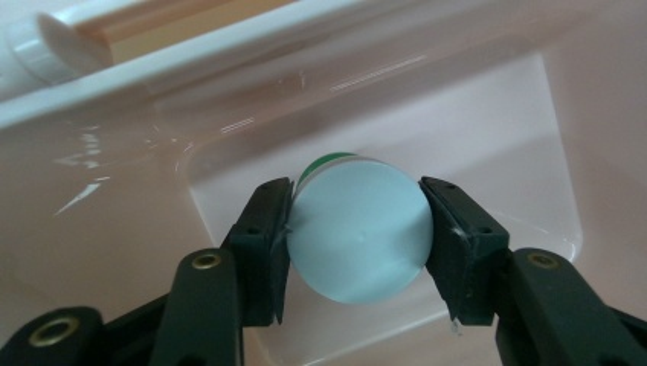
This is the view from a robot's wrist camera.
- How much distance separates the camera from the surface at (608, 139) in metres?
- 0.165 meters
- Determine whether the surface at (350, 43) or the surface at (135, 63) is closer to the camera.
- the surface at (135, 63)
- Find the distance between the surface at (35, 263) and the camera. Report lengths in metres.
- 0.175 meters
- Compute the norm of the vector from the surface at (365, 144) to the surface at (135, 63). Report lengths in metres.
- 0.142 meters
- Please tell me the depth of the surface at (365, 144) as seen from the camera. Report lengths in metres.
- 0.180 meters
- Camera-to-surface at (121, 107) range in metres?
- 0.163 meters
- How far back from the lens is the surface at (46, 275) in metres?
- 0.177 meters
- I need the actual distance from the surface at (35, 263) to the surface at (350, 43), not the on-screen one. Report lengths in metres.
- 0.202 meters
